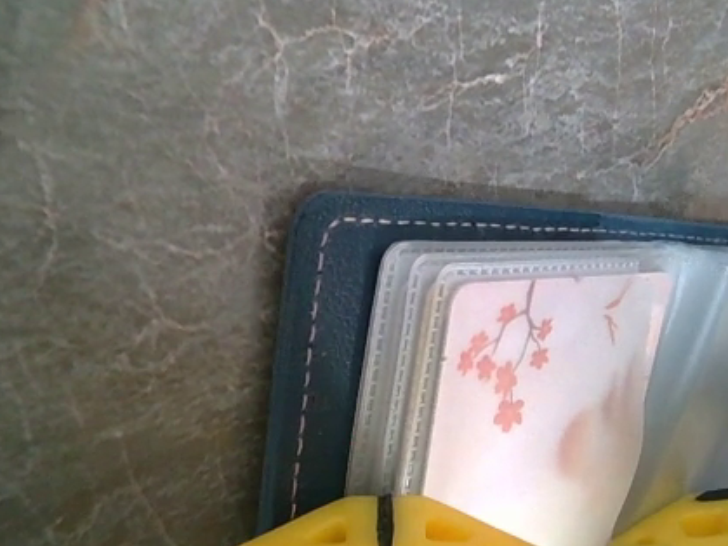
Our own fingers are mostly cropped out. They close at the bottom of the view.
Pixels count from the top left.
<question>If the end effector travels 3 cm straight along where it's pointed, does it stop short of the blossom-printed credit card at 541,385?</question>
<answer>no</answer>
<question>How far left or right of the fingertips is the navy card holder at 318,366 (centimeters)? Just the number. Use signs: + is left.</question>
<answer>0.8</answer>
<question>Determine the vertical component, in the gripper camera image, of the navy card holder at 318,366's offset from the gripper's pointing line. I need it in centimeters. Just the number. Use signs: + is up.</question>
<answer>2.5</answer>
<question>In the wrist view, how should the gripper be shifted to sit in line with the blossom-printed credit card at 541,385 (centimeters)? Just the number. Count left and up as positive.</question>
<answer>(-2.4, 1.1)</answer>
